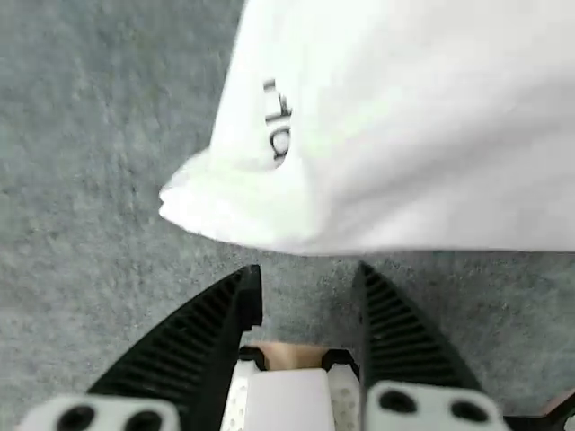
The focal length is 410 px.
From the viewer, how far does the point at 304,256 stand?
0.684 feet

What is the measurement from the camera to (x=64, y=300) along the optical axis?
0.219m

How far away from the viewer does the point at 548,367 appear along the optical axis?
9.62 inches

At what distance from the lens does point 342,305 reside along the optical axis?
0.731 ft

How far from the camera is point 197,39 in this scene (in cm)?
17.1

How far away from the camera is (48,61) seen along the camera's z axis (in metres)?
0.173

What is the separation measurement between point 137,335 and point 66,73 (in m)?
0.139

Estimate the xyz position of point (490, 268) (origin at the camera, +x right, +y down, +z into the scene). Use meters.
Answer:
(0.112, 0.030, 0.216)

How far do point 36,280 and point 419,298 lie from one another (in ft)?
0.665

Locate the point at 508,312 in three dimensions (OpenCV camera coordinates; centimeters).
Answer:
(12.8, 5.6, 22.7)

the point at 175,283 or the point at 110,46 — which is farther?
the point at 175,283

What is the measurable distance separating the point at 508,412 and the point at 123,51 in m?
0.297

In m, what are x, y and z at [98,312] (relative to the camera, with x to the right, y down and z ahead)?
(-0.097, 0.055, 0.223)

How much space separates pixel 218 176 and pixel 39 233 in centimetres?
9.6

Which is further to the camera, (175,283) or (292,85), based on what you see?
(175,283)

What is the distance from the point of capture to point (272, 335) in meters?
0.231

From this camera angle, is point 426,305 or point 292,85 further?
point 426,305

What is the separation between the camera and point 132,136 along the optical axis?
0.186 metres

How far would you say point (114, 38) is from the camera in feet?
0.558

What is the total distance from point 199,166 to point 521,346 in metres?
0.209

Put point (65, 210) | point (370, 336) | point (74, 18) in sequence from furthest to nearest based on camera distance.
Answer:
point (65, 210)
point (74, 18)
point (370, 336)

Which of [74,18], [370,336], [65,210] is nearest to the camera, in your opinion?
[370,336]

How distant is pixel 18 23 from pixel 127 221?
0.095 meters
